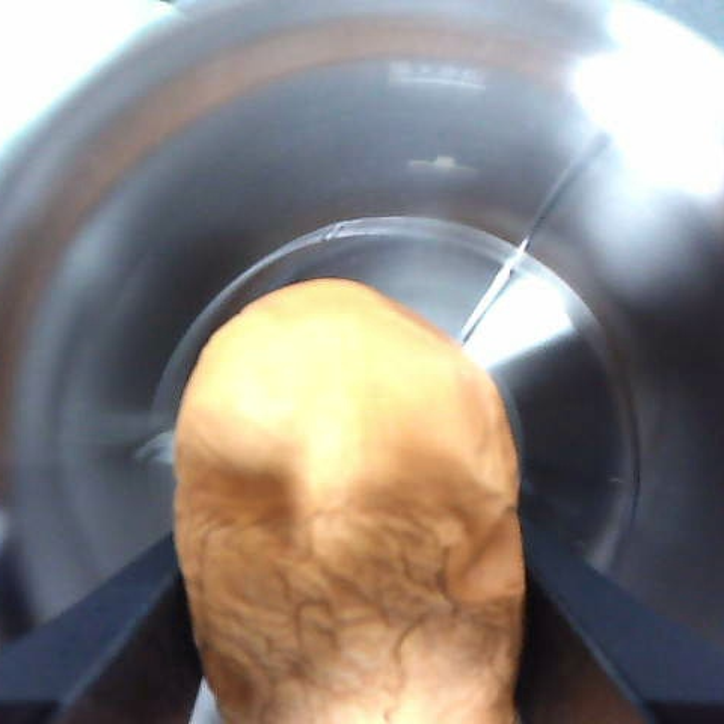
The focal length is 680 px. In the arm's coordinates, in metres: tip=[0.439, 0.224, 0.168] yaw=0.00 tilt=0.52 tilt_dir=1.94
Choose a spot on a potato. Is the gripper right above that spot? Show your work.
Potato: pixel (349, 528)
Where the gripper would land: (358, 523)
Offset right in the picture ≈ 0.007 m
Offset up in the picture ≈ 0.005 m
Picture right, in the arm's axes = (cos(yaw), sin(yaw)) = (cos(0.00), sin(0.00)) = (1.000, 0.000)
Picture up, in the arm's axes = (-sin(yaw), cos(yaw)) = (0.000, 1.000)
Move = offset right * picture right + offset up * picture up = 0.007 * (1.000, 0.000) + 0.005 * (0.000, 1.000) = (0.007, 0.005) m
New position = tip + move = (0.439, 0.224) + (0.007, 0.005) = (0.446, 0.229) m
Distance to move = sqrt(0.007^2 + 0.005^2) = 0.009 m
Lined up (within 0.02 m)? 0.009 < 0.02, so yes
